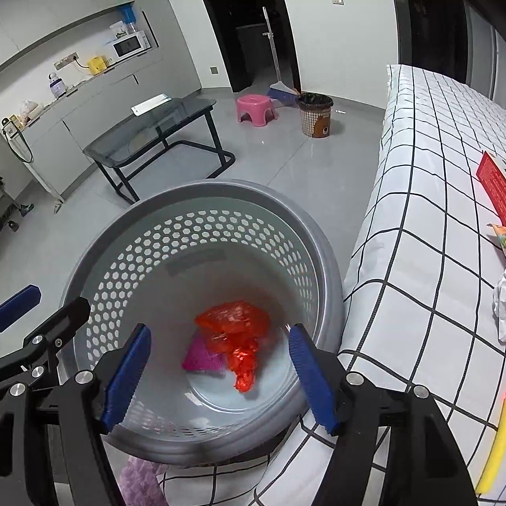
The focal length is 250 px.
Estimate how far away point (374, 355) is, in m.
0.105
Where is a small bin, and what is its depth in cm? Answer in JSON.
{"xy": [314, 106], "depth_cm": 120.7}
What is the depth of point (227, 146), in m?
1.573
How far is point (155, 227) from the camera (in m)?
0.289
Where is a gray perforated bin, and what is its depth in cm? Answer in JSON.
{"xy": [201, 245], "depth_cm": 32.4}
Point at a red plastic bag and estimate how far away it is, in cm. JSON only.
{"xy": [232, 326], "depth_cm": 34.4}
